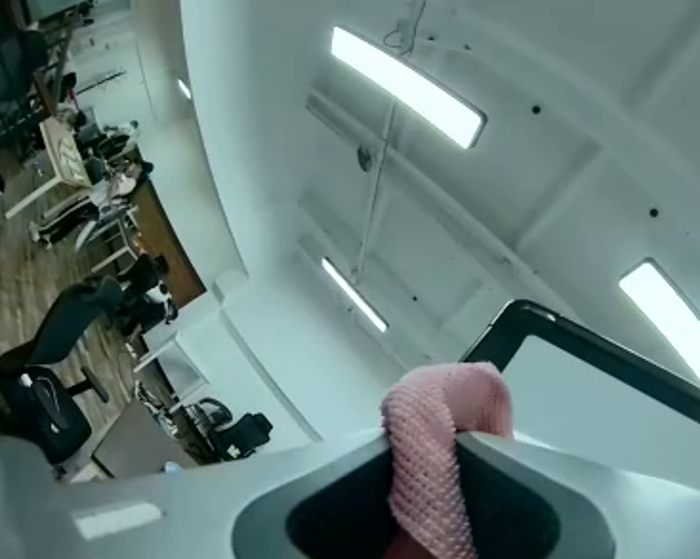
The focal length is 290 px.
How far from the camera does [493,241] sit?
6.848ft

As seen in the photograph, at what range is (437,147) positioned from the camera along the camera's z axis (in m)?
2.327

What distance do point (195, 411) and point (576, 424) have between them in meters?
4.733

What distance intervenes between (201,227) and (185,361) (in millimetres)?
2434

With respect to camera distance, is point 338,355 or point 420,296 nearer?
point 420,296

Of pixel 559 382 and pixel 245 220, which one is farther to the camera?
pixel 245 220

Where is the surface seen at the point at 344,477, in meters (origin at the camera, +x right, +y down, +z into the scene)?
(-0.004, 0.056, 0.073)

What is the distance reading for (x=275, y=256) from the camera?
16.476ft

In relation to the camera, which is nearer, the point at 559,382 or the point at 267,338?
the point at 559,382

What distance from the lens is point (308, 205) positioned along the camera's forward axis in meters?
4.325

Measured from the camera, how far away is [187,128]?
6.667m

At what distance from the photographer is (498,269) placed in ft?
7.099

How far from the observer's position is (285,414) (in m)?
4.135

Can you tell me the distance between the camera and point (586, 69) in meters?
1.092

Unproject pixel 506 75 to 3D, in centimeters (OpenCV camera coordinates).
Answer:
(96.4, -141.5, 152.5)

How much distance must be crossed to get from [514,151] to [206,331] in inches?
189.84

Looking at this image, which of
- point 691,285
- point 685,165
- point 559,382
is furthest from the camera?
point 691,285

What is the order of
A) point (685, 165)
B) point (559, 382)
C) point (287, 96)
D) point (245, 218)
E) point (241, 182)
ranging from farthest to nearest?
point (245, 218)
point (241, 182)
point (287, 96)
point (685, 165)
point (559, 382)

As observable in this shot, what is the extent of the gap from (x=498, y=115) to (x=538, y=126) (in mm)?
318

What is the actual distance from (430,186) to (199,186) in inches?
208.10

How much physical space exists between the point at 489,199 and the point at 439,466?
2.453 m

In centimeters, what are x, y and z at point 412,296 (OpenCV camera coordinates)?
(80.3, 22.2, 366.6)

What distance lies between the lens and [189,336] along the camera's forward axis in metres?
4.556
